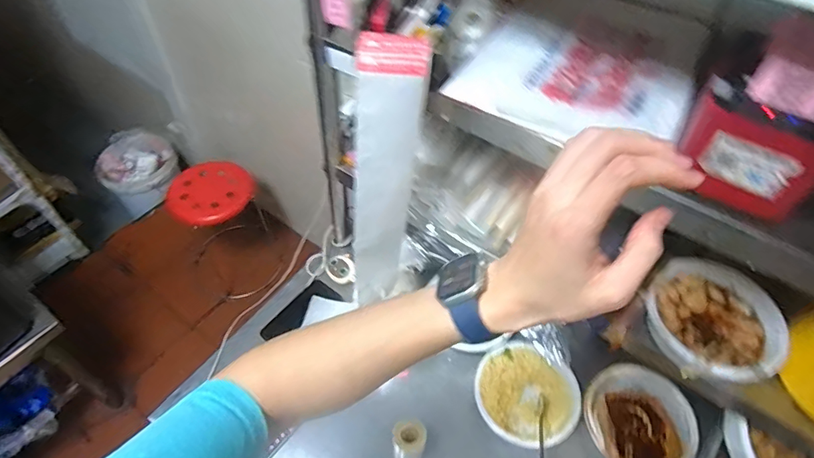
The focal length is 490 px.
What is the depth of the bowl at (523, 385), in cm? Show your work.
Opposite edges: (525, 341), (525, 448)
Physical size ~ 18.2 cm
Size in pixels = 448 - 341 = 107 px
Depth = focal length * physical size / size in pixels = 490 * 18.2 / 107 = 83.3 cm
